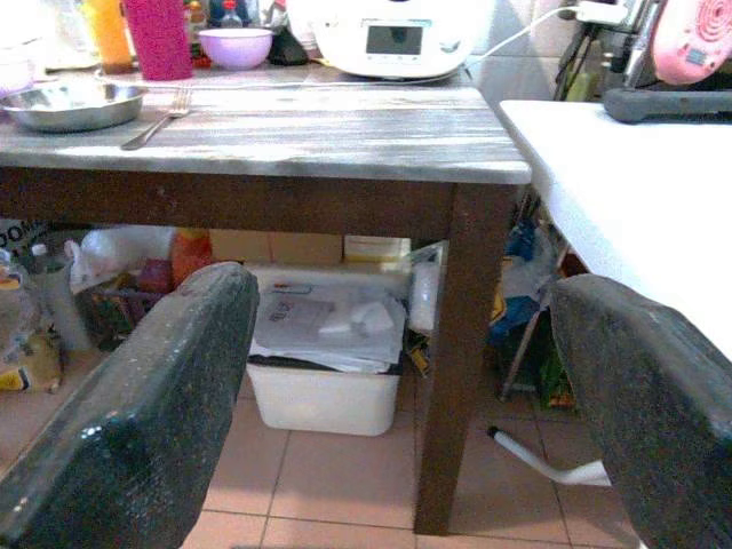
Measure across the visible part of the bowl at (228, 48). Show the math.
Physical size ~ 12.1 cm
Opposite edges: (203, 48), (269, 48)
Size in pixels = 269 - 203 = 66 px
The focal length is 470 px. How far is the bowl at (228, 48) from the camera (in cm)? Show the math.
Distance = focal length * physical size / size in pixels = 470 * 12.1 / 66 = 86.2 cm
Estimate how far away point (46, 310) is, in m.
1.109
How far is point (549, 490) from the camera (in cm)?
90.9
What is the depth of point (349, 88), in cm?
73.6
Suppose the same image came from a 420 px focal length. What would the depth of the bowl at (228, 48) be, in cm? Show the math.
Distance = focal length * physical size / size in pixels = 420 * 12.1 / 66 = 77.0 cm
